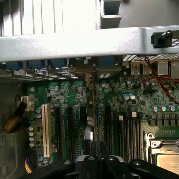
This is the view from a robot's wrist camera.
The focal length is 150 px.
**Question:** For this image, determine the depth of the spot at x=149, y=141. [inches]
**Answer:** 9.3 inches

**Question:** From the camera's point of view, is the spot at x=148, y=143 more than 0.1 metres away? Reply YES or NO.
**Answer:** YES

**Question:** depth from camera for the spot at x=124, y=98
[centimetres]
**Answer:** 23.2 centimetres

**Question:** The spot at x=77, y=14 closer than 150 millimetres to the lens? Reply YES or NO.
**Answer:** NO

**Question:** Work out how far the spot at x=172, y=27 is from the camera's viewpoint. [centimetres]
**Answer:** 9.1 centimetres

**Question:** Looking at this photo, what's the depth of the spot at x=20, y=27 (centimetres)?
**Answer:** 26.5 centimetres

